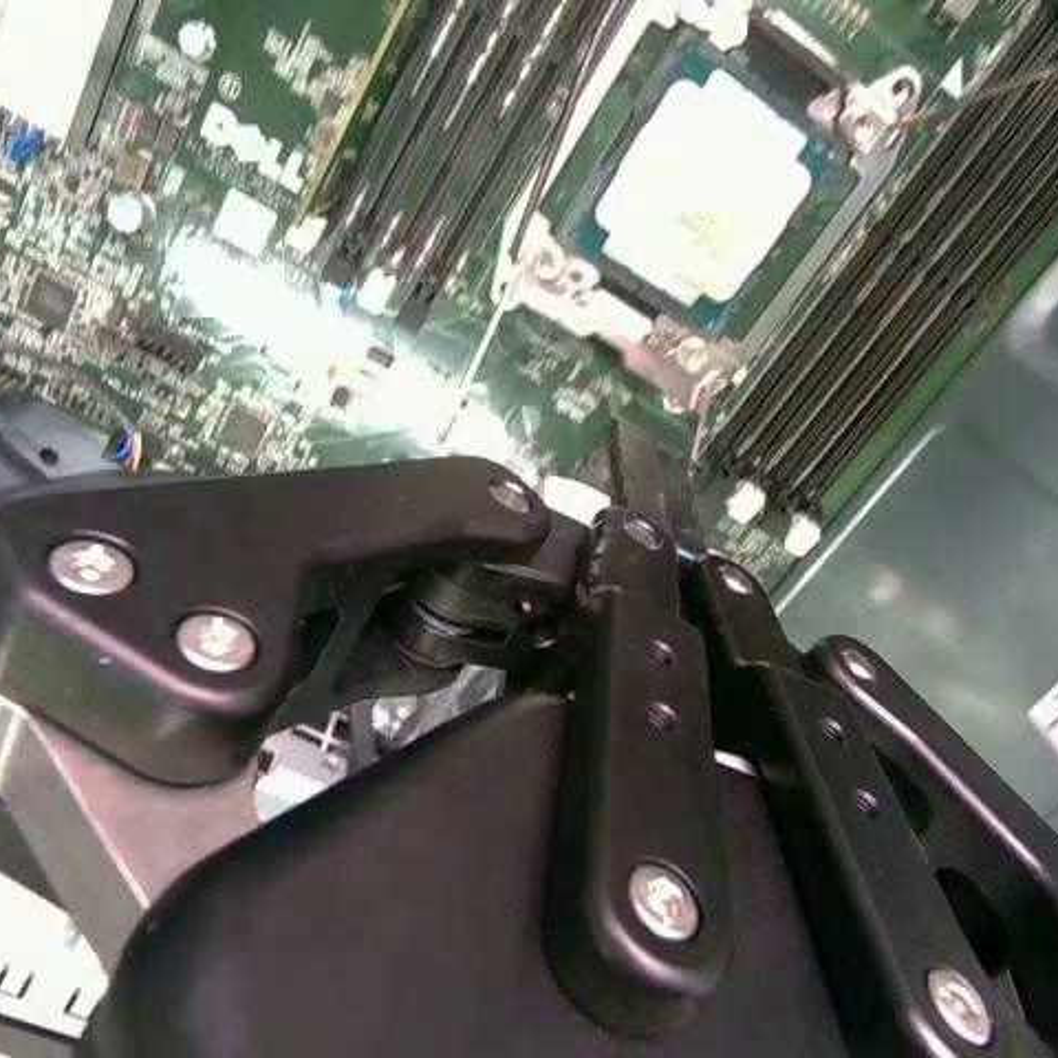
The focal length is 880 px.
the cpu depth from viewpoint - 216 mm
the cpu physical width - 44 mm
